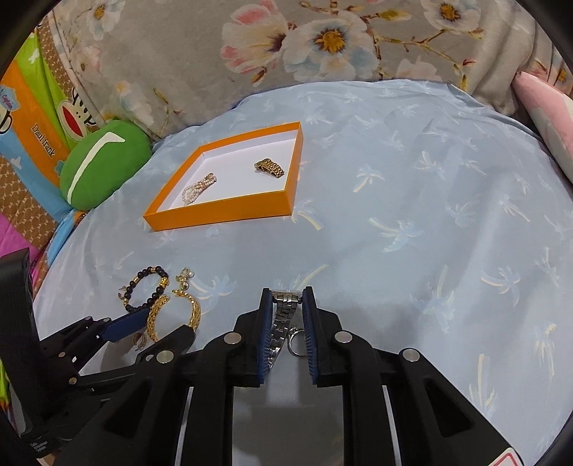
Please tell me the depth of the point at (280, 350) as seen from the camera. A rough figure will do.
5 inches
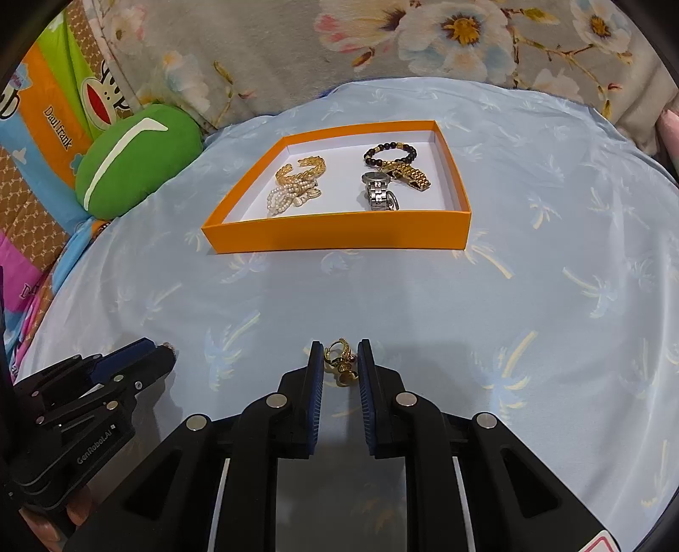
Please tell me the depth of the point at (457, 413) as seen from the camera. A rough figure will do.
4 inches
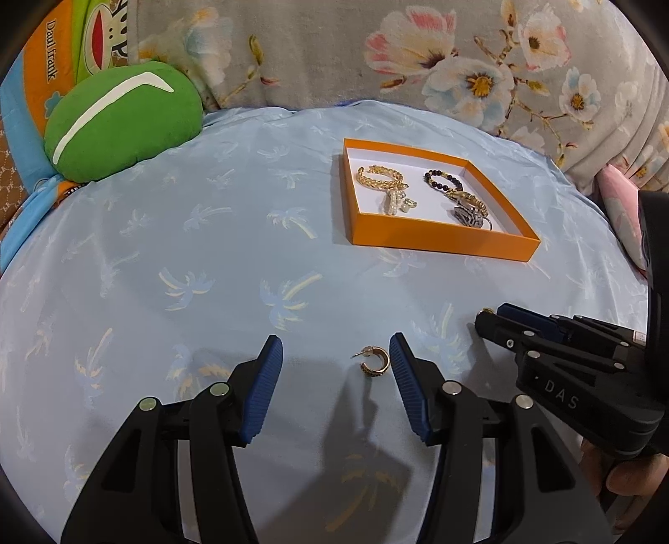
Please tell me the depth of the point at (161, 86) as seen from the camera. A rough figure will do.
13 inches
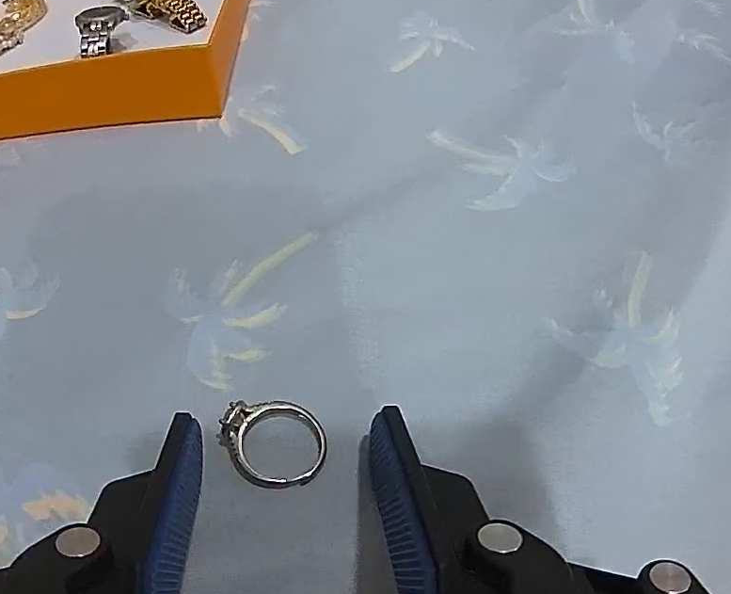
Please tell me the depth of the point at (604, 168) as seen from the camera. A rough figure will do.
8 inches
